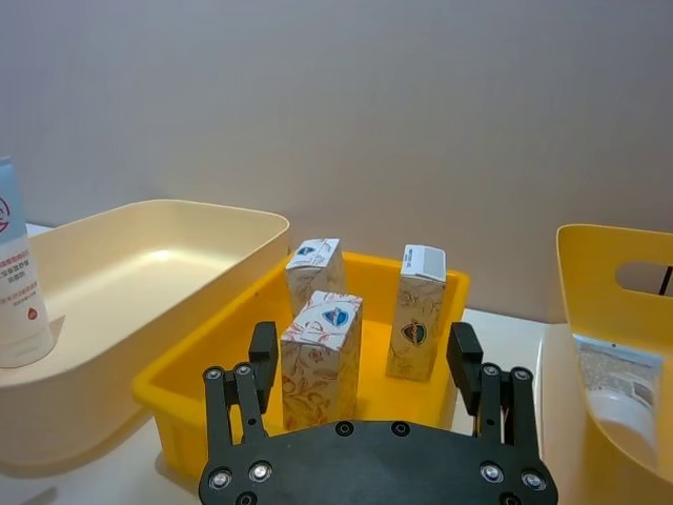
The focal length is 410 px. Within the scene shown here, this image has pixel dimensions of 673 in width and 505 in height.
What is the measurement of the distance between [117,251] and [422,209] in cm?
39.5

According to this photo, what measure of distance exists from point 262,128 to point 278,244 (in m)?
0.143

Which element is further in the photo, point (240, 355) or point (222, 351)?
point (240, 355)

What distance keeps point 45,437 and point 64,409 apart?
0.021 m

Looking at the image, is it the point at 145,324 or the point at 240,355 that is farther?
the point at 240,355

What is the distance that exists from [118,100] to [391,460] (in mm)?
603

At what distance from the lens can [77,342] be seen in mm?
405

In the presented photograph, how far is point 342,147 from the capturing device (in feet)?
1.505

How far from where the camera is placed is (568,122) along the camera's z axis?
368mm

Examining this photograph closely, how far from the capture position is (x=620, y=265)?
0.377m

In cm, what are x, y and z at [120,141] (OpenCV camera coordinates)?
(-31.0, -15.8, 58.3)

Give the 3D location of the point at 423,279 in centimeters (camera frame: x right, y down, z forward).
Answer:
(6.4, 2.0, 31.0)

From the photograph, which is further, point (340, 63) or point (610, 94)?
point (340, 63)

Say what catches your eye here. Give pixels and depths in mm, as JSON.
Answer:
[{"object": "pale pack", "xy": [620, 389], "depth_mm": 279}]

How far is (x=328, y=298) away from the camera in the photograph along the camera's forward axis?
0.276 metres

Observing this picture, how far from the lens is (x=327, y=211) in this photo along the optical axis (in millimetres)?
497

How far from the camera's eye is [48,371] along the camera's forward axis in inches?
14.48

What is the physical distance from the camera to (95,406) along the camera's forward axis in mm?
268
